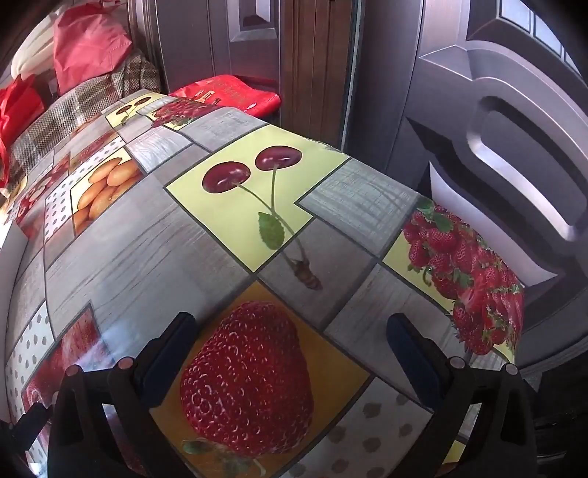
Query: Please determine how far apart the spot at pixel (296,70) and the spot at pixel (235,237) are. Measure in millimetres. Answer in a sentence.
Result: A straight line from the spot at pixel (296,70) to the spot at pixel (235,237) would be 299 millimetres long.
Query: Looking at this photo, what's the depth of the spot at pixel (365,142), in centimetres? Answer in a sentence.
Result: The spot at pixel (365,142) has a depth from the camera of 40.3 centimetres.
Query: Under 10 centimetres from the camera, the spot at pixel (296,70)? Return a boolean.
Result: False
